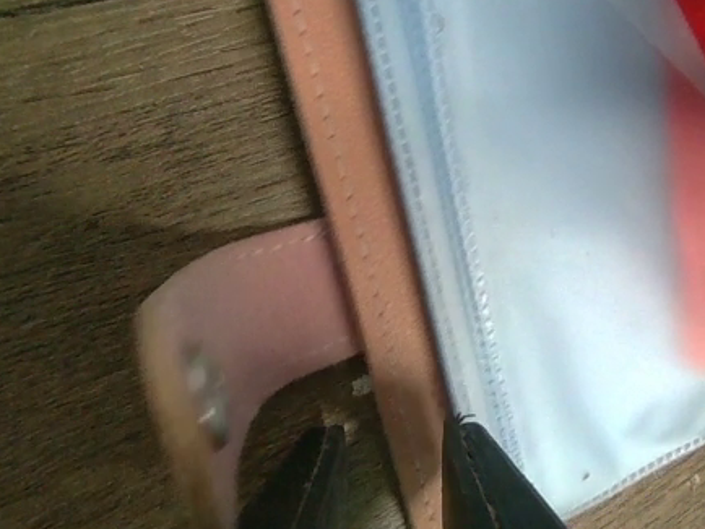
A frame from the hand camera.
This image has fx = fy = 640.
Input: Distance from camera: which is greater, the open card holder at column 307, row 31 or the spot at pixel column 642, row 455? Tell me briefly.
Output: The spot at pixel column 642, row 455 is deeper.
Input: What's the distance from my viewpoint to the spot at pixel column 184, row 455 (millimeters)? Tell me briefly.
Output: 90 mm.
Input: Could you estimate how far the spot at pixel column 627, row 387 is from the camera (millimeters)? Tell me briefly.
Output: It's 108 mm away.
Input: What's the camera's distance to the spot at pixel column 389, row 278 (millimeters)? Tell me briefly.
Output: 97 mm or so.
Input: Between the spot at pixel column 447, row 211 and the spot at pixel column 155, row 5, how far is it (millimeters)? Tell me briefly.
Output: Approximately 50 mm.
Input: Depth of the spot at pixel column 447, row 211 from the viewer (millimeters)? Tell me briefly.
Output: Roughly 96 mm from the viewpoint.
